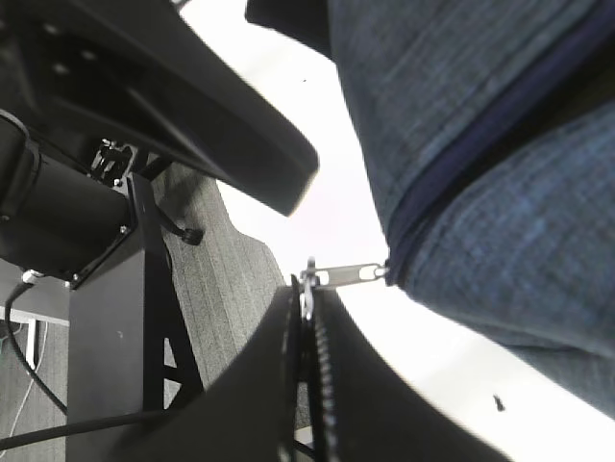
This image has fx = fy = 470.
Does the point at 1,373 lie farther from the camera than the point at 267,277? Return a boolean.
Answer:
true
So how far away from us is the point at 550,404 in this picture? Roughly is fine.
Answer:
206 mm
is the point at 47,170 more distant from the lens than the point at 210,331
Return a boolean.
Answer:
false
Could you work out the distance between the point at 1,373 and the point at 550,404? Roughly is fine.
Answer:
3097 mm
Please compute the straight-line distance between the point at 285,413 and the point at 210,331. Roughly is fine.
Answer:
1566 mm
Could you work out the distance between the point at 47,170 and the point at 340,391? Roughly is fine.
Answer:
417 mm
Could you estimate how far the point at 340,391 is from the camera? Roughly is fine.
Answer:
73 mm
